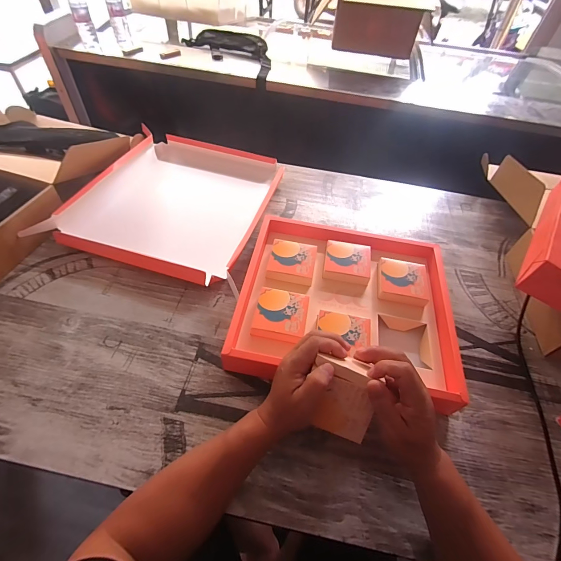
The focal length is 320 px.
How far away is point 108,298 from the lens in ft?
1.906

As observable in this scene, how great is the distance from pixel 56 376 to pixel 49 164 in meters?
0.557

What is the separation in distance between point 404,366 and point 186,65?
1.205 meters

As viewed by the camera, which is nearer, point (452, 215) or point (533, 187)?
point (533, 187)

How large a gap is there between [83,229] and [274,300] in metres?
0.453

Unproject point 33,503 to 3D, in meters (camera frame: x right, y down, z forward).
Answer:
(-0.769, 0.695, 0.983)

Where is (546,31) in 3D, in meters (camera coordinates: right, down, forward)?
(1.480, -1.386, 1.757)

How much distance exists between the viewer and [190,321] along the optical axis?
562 mm

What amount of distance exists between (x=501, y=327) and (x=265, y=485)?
50.9 centimetres

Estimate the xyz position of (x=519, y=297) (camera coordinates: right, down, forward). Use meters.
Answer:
(0.491, 0.035, 0.650)

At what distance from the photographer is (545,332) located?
570mm

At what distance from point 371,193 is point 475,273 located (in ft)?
1.042

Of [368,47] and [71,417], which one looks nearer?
[71,417]

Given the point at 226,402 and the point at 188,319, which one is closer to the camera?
the point at 226,402

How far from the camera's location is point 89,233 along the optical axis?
67.8 cm

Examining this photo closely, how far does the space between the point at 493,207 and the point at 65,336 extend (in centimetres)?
101.9

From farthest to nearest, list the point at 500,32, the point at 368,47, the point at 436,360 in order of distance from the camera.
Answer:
the point at 500,32 > the point at 368,47 > the point at 436,360

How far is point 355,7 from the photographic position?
1173 millimetres

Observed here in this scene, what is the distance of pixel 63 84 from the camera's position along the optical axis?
1179 millimetres

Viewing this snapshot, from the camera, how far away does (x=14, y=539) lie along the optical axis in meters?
0.955

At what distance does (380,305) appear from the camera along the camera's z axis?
58.2 centimetres

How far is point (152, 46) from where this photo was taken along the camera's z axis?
1.145m

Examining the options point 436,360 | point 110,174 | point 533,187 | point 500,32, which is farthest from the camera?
point 500,32
